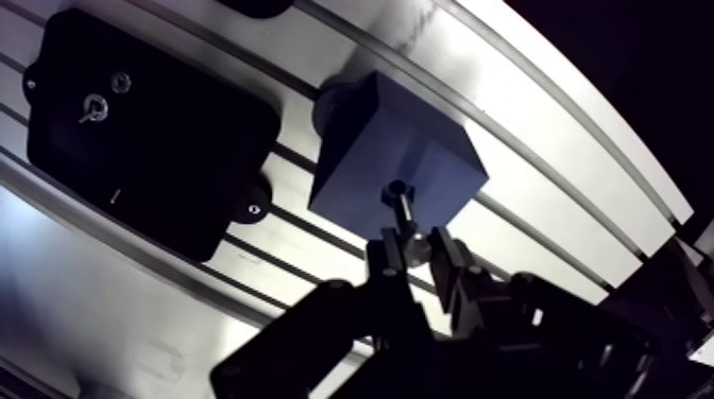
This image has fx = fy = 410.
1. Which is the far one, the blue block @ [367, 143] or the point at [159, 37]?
the point at [159, 37]
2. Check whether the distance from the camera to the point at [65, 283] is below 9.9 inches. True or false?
false
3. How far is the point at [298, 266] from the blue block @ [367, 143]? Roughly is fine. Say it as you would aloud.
seven inches
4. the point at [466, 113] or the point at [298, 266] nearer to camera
the point at [466, 113]
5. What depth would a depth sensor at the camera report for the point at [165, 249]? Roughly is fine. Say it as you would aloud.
fourteen inches
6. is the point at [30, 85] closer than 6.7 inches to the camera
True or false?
false
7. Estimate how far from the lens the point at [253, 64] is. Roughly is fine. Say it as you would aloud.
ten inches
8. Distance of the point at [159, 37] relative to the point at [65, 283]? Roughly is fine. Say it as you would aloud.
twelve inches
